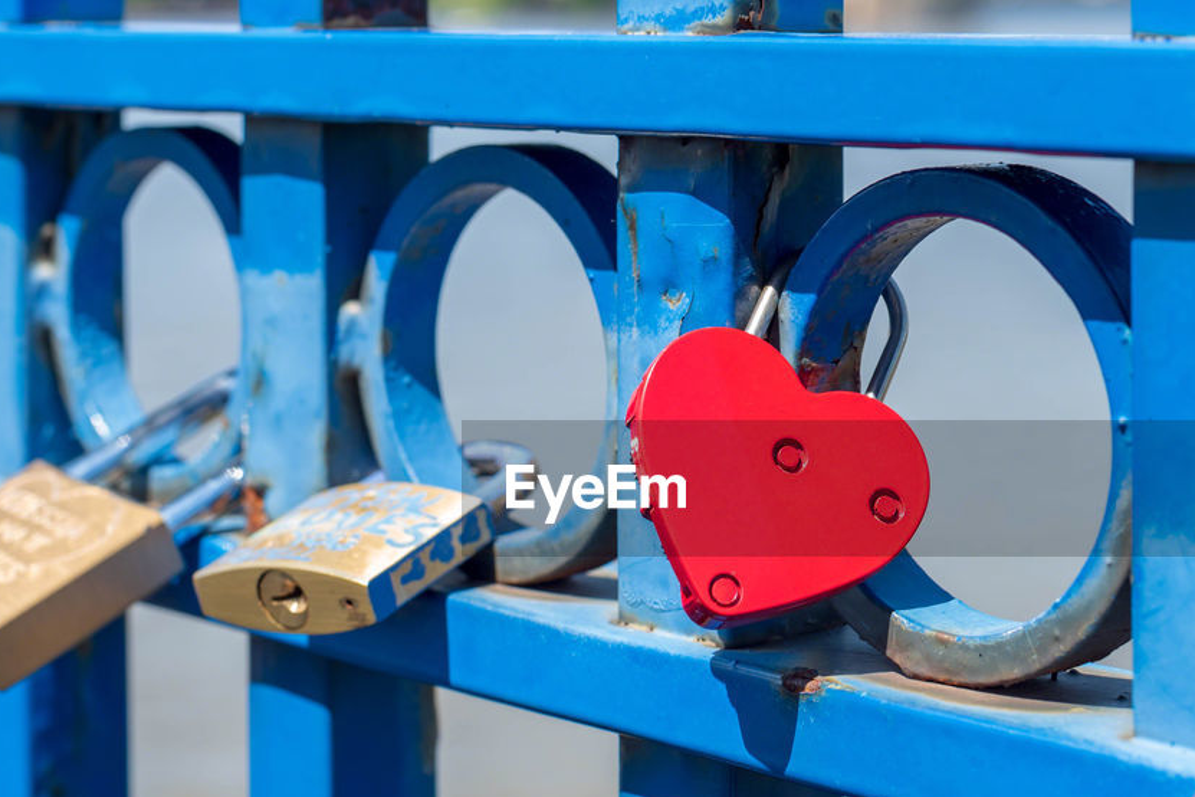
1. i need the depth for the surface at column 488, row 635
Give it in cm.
That's 65.6 cm.
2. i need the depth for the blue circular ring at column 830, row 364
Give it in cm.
That's 59.8 cm.
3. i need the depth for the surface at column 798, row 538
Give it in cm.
That's 57.5 cm.
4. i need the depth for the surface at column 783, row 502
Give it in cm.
That's 57.5 cm.
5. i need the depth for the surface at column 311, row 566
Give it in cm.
That's 64.6 cm.
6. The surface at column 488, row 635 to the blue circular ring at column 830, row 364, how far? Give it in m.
Just about 0.105 m.
